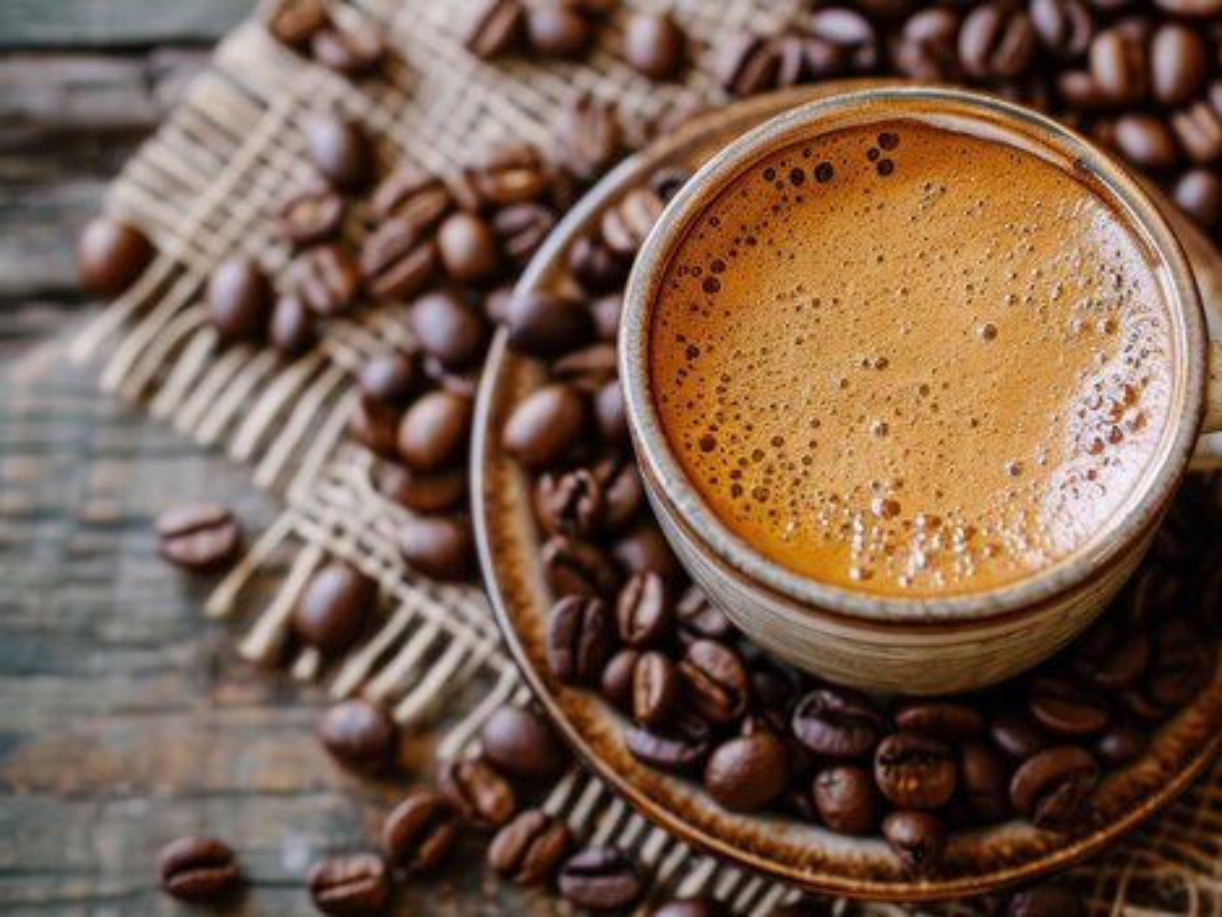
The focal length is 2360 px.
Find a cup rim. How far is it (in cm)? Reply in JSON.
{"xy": [923, 108], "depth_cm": 35.8}
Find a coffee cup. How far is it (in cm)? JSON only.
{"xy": [928, 385], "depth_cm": 35.9}
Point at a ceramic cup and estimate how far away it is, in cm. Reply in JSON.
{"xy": [1022, 610], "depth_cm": 33.3}
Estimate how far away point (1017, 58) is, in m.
0.438
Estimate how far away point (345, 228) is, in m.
0.453
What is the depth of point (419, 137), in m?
0.457
